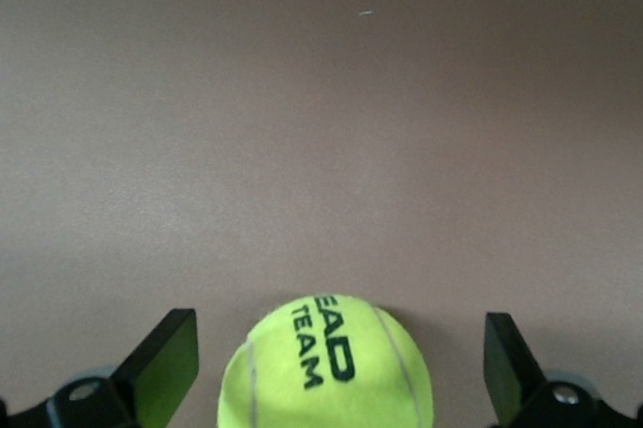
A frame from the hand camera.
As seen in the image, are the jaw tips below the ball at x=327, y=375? No.
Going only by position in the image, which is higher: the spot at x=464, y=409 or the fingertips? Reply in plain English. The fingertips are higher in the image.
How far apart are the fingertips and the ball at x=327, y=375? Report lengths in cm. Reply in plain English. 2.7 centimetres, roughly.
